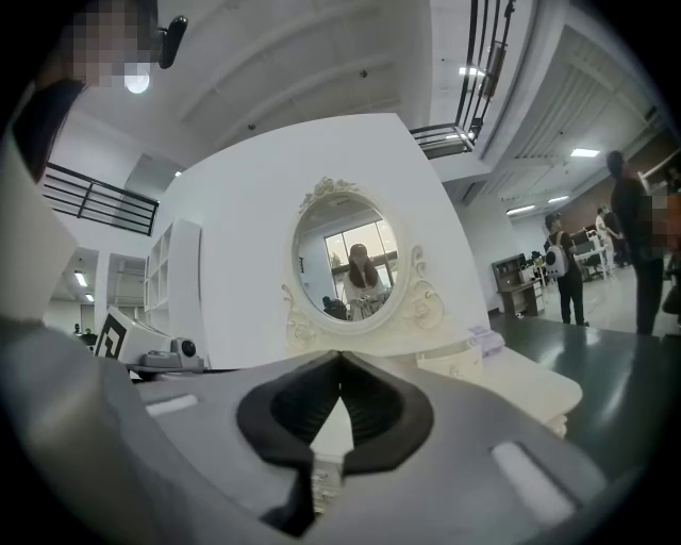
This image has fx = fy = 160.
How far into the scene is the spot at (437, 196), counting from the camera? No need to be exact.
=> The spot at (437, 196) is at a depth of 24 inches.
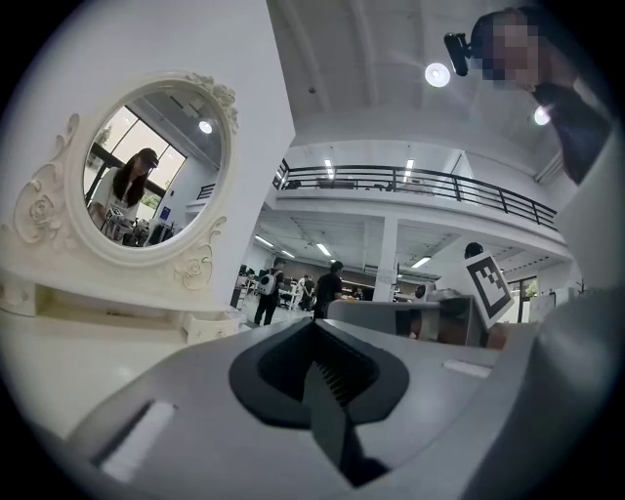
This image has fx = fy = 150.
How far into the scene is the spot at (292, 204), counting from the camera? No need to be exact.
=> The spot at (292, 204) is at a depth of 120 inches.
